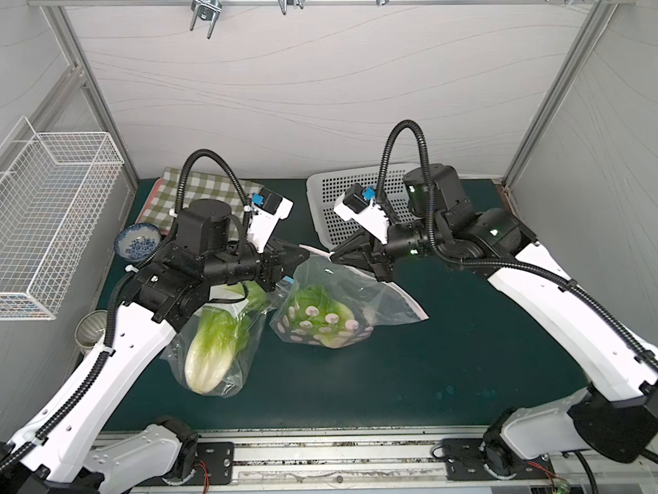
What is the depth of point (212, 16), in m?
0.797
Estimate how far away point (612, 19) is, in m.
0.859
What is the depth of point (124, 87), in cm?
100.3
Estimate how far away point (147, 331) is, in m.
0.455
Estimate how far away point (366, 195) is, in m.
0.552
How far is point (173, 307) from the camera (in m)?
0.468
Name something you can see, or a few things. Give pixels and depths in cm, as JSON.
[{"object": "aluminium base rail", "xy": [292, 457], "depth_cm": 76.4}, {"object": "blue white porcelain bowl", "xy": [139, 245], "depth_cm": 106.7}]
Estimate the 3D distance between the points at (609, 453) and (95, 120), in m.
1.209
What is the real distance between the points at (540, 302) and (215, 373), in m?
0.619
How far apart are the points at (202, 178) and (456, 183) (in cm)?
88.6
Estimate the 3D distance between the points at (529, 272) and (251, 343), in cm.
62.3
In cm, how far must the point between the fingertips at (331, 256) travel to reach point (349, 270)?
3.7
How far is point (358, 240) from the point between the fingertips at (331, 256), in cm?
7.1
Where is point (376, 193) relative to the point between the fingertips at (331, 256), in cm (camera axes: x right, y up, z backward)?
5.4, 9.7, 11.1
